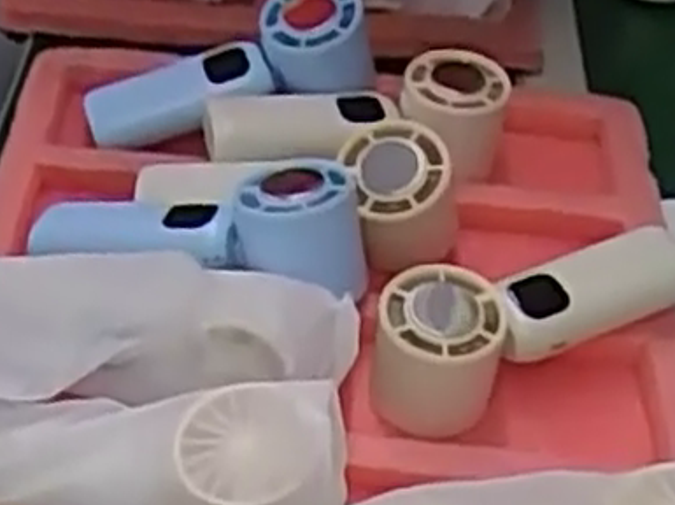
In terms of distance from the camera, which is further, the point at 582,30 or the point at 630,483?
the point at 582,30

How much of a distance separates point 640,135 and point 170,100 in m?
0.263

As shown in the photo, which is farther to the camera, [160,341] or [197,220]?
[197,220]

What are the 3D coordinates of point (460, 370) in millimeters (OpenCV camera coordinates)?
(54, 53, 547)

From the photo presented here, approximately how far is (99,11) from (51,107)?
95mm

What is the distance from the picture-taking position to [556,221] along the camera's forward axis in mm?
631

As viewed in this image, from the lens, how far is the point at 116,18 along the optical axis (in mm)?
715

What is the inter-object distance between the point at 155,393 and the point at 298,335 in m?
0.061

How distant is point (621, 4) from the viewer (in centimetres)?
87.2

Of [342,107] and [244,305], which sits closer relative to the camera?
[244,305]

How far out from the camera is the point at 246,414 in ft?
1.459

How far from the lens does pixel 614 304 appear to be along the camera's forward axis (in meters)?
0.568

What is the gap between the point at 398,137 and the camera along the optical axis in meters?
0.573

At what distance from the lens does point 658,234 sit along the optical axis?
0.589 meters

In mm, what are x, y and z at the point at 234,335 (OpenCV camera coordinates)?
(-41, 33, 483)

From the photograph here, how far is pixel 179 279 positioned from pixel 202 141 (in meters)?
0.162

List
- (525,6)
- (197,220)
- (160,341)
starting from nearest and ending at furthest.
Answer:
(160,341)
(197,220)
(525,6)

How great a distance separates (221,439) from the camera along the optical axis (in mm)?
439

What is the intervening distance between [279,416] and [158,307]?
7.1 cm

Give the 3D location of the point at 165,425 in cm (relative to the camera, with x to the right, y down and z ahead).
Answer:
(-6.4, 6.4, 45.1)

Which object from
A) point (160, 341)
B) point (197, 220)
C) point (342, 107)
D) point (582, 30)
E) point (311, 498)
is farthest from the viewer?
point (582, 30)

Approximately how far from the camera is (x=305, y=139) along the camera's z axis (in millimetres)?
605

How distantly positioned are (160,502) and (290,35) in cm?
27.7
